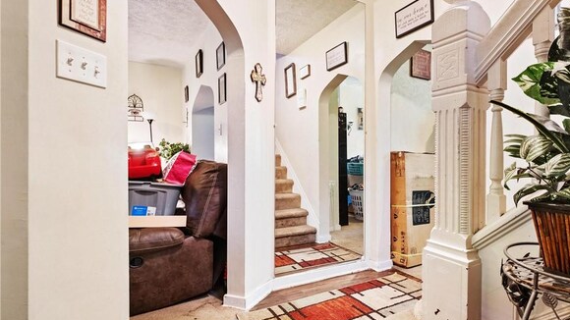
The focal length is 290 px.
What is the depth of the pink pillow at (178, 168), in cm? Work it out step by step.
Endpoints: (189, 152), (168, 183)
Physical size ≈ 32.2 cm
Size in pixels = sqrt((189 - 168)^2 + (183 - 152)^2) = 37 px
Depth = focal length * physical size / size in pixels = 290 * 32.2 / 37 = 252.4 cm
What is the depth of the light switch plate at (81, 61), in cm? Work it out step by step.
Endpoints: (56, 58), (107, 71)
Physical size ≈ 18.9 cm
Size in pixels = sqrt((107 - 56)^2 + (71 - 58)^2) = 53 px
Depth = focal length * physical size / size in pixels = 290 * 18.9 / 53 = 103.4 cm
